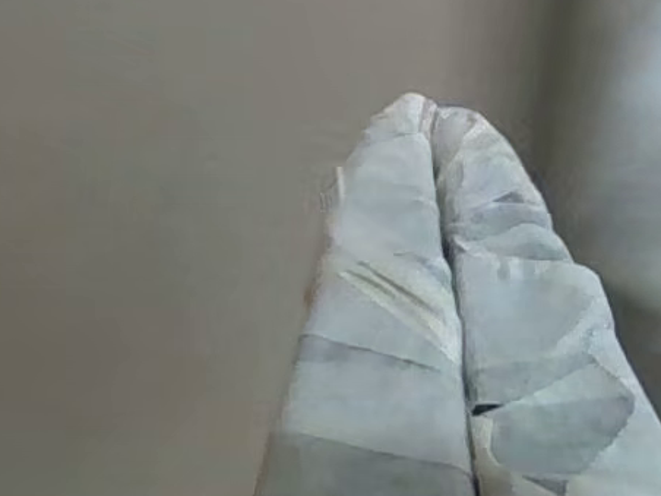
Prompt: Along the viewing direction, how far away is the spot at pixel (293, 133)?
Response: 25.0cm

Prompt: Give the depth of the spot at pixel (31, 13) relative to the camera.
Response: 19.9cm

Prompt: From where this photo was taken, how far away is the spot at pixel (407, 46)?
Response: 24.2cm

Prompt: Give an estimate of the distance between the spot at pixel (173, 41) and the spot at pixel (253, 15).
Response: 1.9cm

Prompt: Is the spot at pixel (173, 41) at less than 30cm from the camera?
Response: yes

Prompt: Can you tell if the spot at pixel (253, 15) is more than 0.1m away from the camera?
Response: yes

